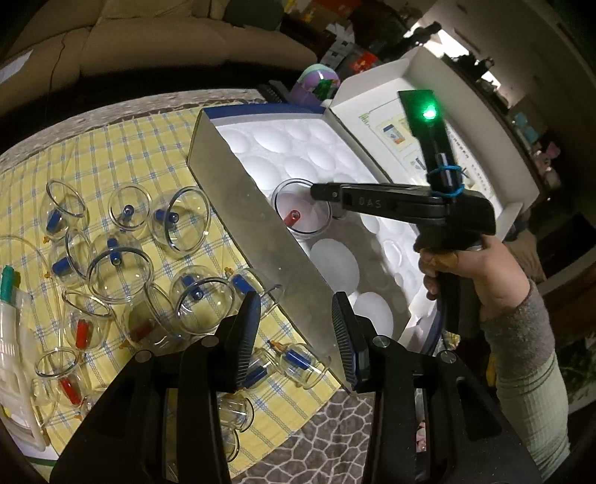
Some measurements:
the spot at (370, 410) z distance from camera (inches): 10.6
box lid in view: Yep
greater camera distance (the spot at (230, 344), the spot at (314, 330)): spot at (314, 330)
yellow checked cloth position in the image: (148, 148)
